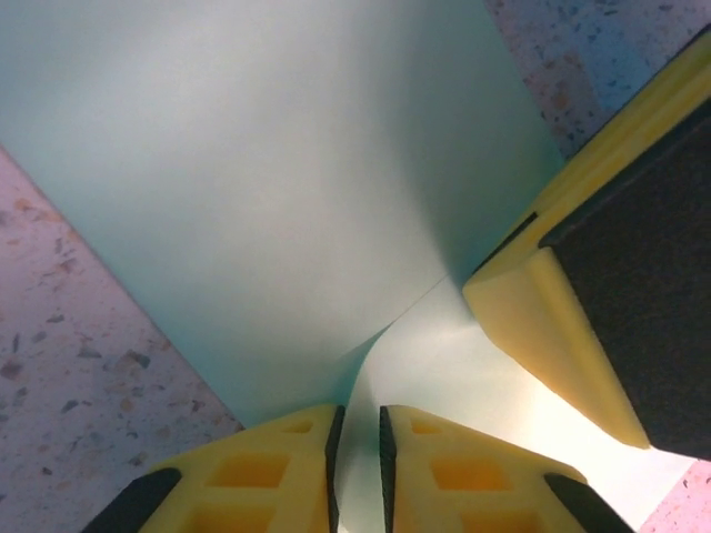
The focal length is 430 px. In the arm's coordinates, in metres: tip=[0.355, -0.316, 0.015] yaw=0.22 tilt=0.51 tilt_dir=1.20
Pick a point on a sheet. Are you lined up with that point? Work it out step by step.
Sheet: pixel (257, 167)
Spot straight below the gripper: (359, 422)
Offset right in the picture ~ -0.022 m
Offset up in the picture ~ 0.055 m
Picture right, in the arm's axes = (cos(yaw), sin(yaw)) = (cos(0.22), sin(0.22)) = (0.976, 0.218)
Picture up, in the arm's axes = (-sin(yaw), cos(yaw)) = (-0.218, 0.976)
Move = offset right * picture right + offset up * picture up = -0.022 * (0.976, 0.218) + 0.055 * (-0.218, 0.976) = (-0.033, 0.049) m
Target = tip + move = (0.355, -0.316) + (-0.033, 0.049) = (0.322, -0.267) m
Distance to move = sqrt((-0.033)**2 + 0.049**2) = 0.059 m
Lined up (within 0.02 m)? 0.059 >= 0.02, so no
